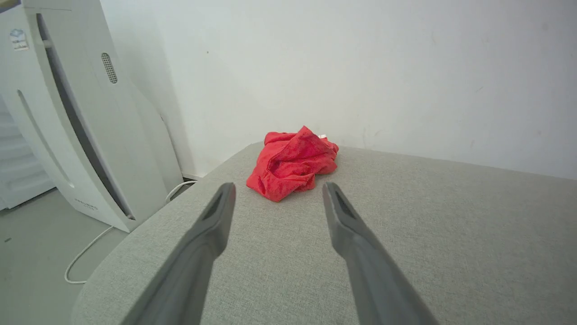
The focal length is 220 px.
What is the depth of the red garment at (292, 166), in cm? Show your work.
Real span ~ 12.4 cm
Endpoints: (273, 200), (312, 132)
Apparent span = sqrt((312 - 273)**2 + (200 - 132)**2) = 78 px
Depth = focal length * real span / apparent span = 220 * 12.4 / 78 = 35.0 cm
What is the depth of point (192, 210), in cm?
35.0
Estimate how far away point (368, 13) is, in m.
0.52
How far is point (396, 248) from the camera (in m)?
0.25
